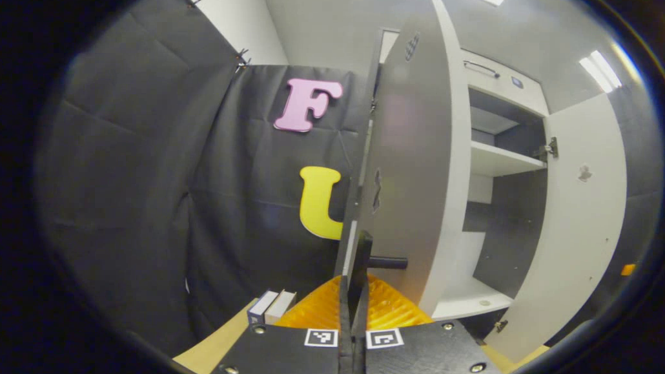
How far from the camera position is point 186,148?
2.231ft

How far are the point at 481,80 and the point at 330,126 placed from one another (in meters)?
0.664

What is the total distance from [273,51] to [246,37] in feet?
1.859

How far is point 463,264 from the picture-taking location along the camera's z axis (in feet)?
1.919

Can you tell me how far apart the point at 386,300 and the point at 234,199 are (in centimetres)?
81.9

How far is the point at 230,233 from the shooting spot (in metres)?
0.775

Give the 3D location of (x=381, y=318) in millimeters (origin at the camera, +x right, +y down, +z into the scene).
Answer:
(23, 78, 84)

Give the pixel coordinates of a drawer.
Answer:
(481,68)

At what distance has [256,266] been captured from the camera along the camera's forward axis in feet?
2.576

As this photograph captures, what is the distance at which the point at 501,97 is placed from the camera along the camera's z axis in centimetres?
32.3

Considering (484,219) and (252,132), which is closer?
(484,219)

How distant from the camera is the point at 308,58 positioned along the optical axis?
1977 mm

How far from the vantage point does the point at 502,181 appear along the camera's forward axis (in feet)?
1.729

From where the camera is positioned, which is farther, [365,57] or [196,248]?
[365,57]

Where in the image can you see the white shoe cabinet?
(498, 162)

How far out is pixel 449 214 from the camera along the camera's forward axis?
104 millimetres

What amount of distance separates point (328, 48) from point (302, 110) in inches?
60.19

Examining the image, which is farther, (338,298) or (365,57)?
(365,57)

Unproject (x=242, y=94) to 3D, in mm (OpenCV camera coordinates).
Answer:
(-469, -517, 875)
